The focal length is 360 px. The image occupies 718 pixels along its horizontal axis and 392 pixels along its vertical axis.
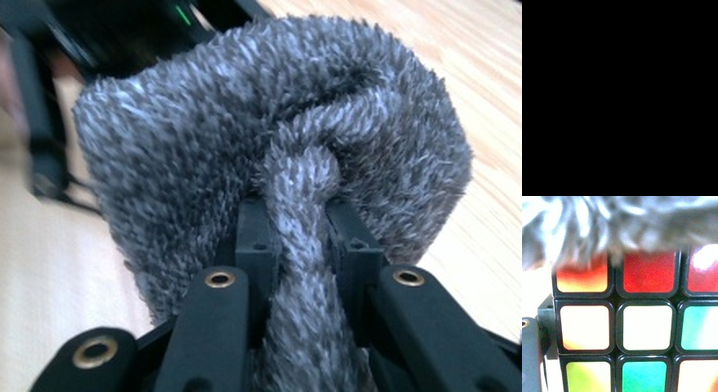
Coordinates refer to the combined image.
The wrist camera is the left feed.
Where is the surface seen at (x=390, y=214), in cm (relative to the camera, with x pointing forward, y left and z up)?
(10.0, -3.7, -0.5)

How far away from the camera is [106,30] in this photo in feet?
0.405

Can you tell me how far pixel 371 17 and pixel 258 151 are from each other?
1.316ft

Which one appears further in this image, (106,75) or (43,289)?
(43,289)

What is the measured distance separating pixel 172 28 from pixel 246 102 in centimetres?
7.3

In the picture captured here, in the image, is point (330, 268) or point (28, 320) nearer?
point (330, 268)

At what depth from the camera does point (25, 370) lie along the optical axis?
0.177m

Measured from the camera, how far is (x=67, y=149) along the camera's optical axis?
12.4 centimetres

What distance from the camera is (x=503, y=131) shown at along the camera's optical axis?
0.954ft

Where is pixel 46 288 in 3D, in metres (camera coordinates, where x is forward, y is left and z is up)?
(0.204, 0.124, -0.053)

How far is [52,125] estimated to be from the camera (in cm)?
11.6

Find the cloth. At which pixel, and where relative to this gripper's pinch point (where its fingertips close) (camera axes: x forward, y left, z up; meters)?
(276, 179), offset (-0.026, 0.005, 0.011)

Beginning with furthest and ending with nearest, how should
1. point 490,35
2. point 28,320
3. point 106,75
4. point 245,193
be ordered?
point 490,35
point 28,320
point 106,75
point 245,193

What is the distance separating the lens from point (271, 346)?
7.1 cm

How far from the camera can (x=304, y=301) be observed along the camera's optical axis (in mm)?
72

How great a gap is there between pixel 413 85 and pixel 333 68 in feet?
0.071

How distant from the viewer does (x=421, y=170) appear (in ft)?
0.314

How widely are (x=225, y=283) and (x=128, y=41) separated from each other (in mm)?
102
